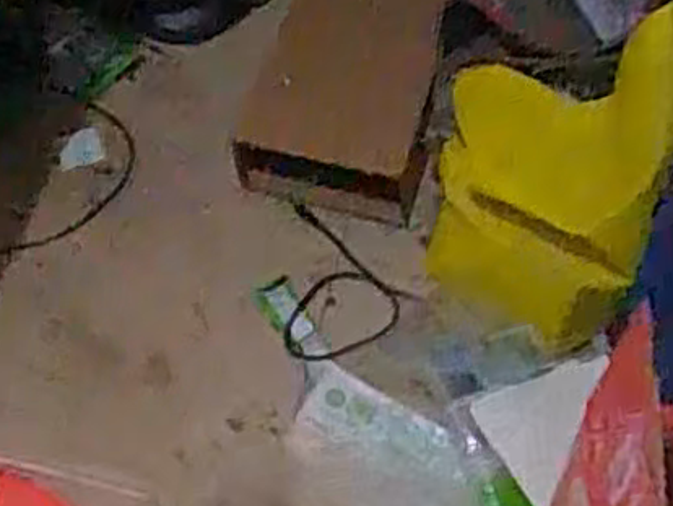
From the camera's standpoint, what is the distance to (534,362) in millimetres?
695

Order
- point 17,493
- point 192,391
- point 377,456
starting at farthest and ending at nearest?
point 192,391, point 377,456, point 17,493

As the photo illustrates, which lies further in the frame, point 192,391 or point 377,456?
point 192,391

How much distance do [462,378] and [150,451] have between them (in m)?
0.208

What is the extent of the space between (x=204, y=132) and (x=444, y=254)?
0.232 m

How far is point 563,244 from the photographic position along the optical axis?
731 mm

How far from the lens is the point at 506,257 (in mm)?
752

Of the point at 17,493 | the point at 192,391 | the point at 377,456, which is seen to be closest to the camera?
the point at 17,493

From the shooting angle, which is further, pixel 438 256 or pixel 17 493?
pixel 438 256

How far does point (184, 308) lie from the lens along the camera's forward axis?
810 millimetres

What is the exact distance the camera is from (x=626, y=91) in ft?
2.402

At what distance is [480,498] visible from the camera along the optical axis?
65.4cm

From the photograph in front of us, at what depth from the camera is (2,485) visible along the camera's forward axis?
33.8 cm

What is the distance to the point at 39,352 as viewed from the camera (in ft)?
2.567

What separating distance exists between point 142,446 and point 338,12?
39.5 cm

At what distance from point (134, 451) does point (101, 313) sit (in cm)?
13.0

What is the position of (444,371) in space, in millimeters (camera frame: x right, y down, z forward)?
(70, 77, 728)

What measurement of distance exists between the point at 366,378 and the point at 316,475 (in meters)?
0.088

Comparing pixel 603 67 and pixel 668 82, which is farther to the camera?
pixel 603 67

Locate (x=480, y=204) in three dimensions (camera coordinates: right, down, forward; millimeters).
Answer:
(100, -34, 784)

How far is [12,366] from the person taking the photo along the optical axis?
76.8 cm

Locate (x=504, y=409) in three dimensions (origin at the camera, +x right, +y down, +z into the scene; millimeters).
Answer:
(100, 93, 671)

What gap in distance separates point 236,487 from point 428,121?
30.5 cm
